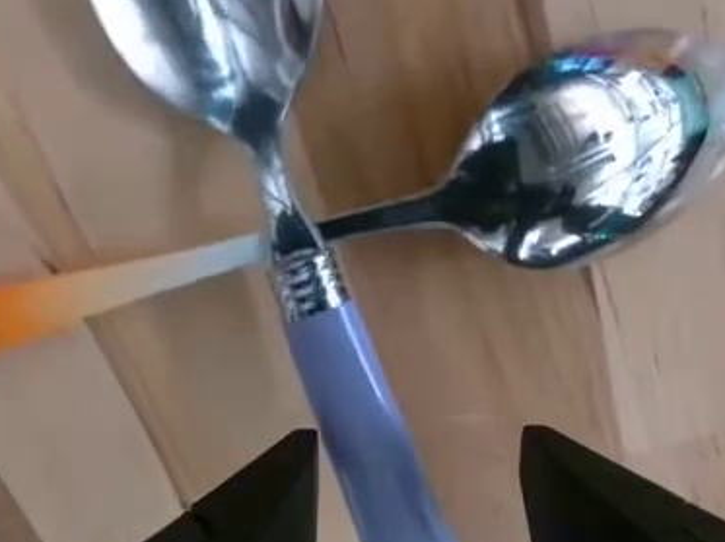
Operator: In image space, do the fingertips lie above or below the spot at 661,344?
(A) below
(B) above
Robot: A
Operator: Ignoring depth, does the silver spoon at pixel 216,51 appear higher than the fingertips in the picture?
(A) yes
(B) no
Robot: A
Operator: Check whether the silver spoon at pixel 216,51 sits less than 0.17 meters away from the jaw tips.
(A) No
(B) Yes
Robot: B
